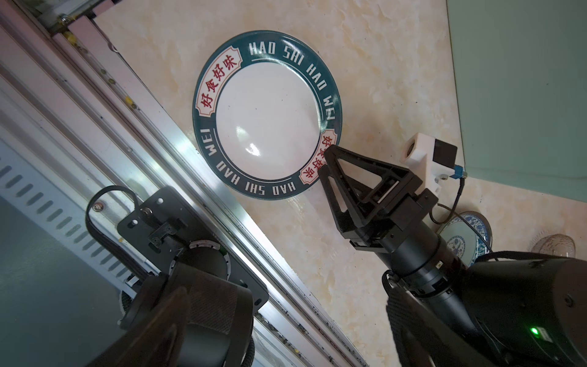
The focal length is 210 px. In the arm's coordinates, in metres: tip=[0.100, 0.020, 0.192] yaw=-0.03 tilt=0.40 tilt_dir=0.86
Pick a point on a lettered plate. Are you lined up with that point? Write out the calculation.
Lettered plate: at (267, 110)
Where the gripper would land: (250, 197)
Error right in the image ≈ 0.024 m
Error up in the image ≈ 0.105 m
Image right, in the arm's axes = (cos(yaw), sin(yaw)) = (cos(-0.03), sin(-0.03)) = (1.000, -0.030)
Image up, in the arm's axes = (-sin(yaw), cos(yaw)) = (0.030, 1.000)
Move = error right × image right + error up × image up = 0.024 × (1.000, -0.030) + 0.105 × (0.030, 1.000) = (0.027, 0.104) m
New position = tip + move = (0.100, 0.020) + (0.027, 0.104) = (0.127, 0.124) m
Length of the move = √(0.027² + 0.104²) = 0.107 m
Lined up (within 0.02 m)? 0.107 ≥ 0.02, so no
